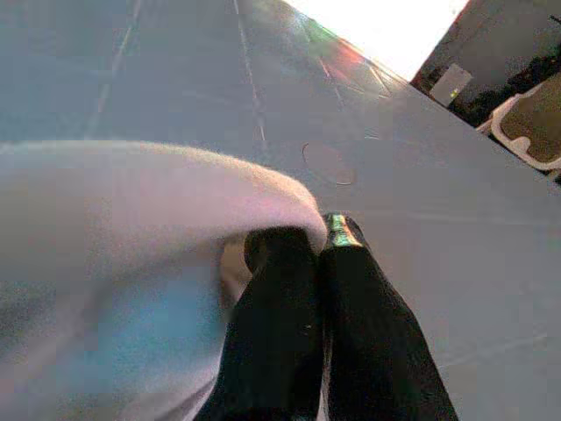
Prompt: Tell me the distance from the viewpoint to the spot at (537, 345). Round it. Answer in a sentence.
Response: Seen from the camera, the spot at (537, 345) lies at a depth of 0.22 m.

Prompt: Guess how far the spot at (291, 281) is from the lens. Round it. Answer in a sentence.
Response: The z-distance from the camera to the spot at (291, 281) is 0.07 m.

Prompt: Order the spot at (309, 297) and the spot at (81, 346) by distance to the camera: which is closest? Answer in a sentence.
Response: Of the spot at (309, 297) and the spot at (81, 346), the camera is closer to the spot at (309, 297).

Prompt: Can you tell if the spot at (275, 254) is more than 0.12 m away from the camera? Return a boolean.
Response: false

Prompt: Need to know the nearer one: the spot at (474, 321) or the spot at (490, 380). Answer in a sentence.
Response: Comparing how far the spot at (474, 321) and the spot at (490, 380) are from the camera, the nearer is the spot at (490, 380).

